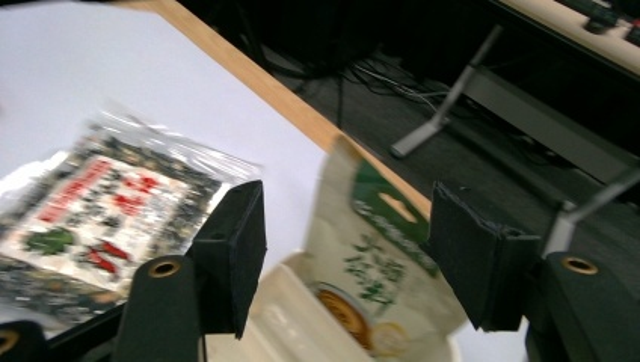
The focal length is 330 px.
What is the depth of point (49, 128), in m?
0.355
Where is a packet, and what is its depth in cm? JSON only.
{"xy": [363, 267], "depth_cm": 24.0}
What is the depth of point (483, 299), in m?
0.073
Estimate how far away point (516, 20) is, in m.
0.857
